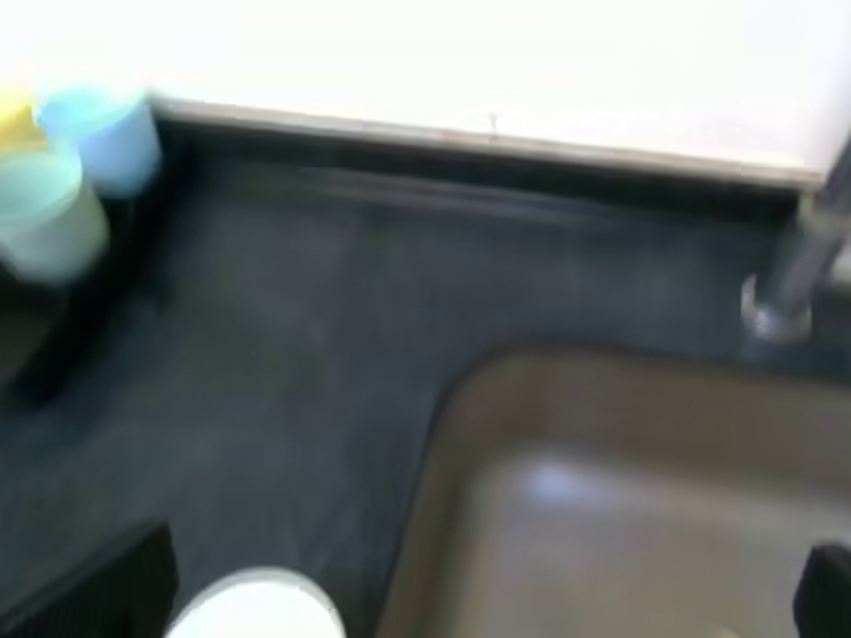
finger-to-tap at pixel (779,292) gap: 41 cm
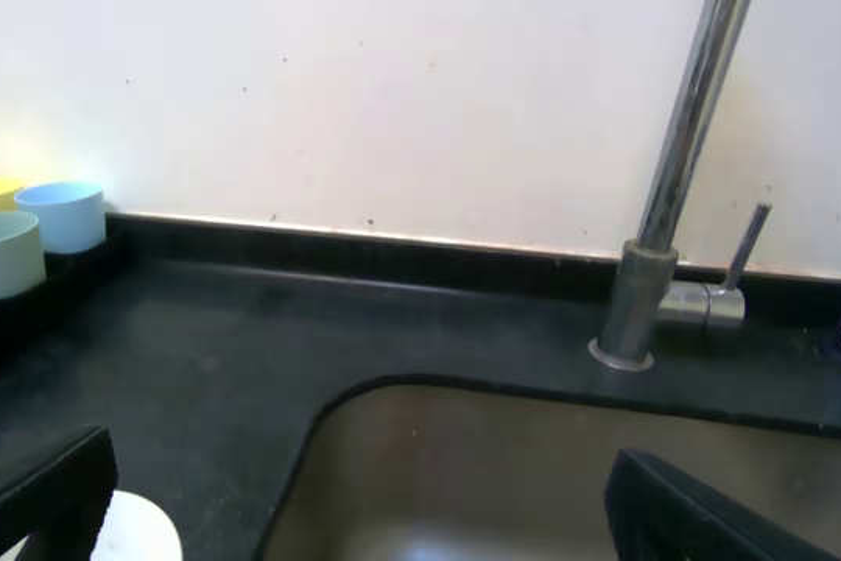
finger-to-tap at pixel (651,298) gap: 36 cm
